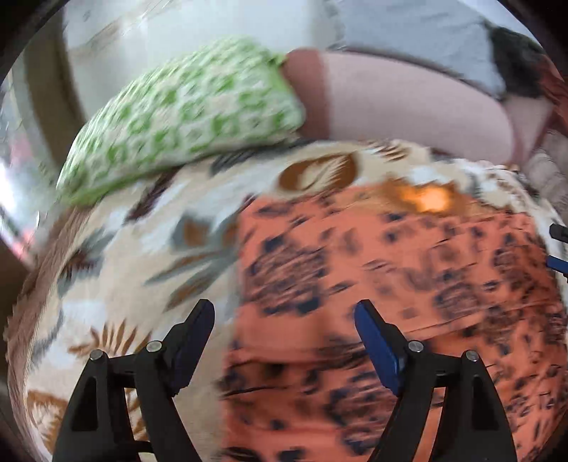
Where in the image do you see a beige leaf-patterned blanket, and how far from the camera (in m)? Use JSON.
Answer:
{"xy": [117, 256], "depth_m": 0.270}

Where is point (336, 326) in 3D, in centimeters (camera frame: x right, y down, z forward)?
(4.7, 7.2, 17.9)

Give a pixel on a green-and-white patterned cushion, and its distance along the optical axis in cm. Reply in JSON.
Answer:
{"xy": [185, 117], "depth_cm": 29.7}

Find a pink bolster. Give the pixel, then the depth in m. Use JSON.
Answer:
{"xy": [401, 110], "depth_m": 0.387}

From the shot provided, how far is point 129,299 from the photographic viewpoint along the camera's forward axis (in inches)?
8.62

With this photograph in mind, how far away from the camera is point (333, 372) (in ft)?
0.517

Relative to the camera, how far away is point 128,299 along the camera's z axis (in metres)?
0.219

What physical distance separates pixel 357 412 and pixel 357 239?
182mm

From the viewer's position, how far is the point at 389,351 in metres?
0.068

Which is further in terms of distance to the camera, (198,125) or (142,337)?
(198,125)

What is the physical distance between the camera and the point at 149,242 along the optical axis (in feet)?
0.923

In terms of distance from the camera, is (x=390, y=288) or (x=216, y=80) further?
(x=216, y=80)

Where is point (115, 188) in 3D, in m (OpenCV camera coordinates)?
(-0.345, -0.114, 0.336)

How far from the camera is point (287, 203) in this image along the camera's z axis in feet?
0.913

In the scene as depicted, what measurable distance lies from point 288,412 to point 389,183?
13.80 inches

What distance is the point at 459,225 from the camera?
25.1cm

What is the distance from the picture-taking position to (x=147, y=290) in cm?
22.7

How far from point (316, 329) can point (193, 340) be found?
0.124m

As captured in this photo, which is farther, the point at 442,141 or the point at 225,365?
the point at 442,141
